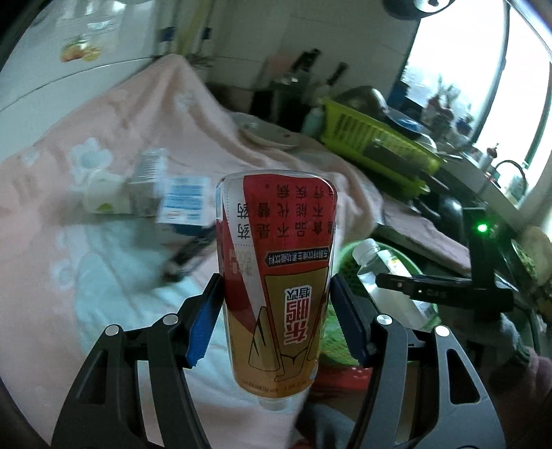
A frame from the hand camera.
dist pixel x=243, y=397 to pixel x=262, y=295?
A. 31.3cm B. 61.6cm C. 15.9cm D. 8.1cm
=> C
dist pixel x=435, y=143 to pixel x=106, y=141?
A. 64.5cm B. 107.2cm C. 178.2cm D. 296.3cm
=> B
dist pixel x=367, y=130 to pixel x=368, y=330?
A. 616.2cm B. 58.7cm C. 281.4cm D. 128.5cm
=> B
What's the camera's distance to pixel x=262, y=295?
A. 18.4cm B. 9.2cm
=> B
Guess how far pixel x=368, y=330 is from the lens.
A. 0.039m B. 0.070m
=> B
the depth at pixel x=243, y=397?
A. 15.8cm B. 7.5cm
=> A
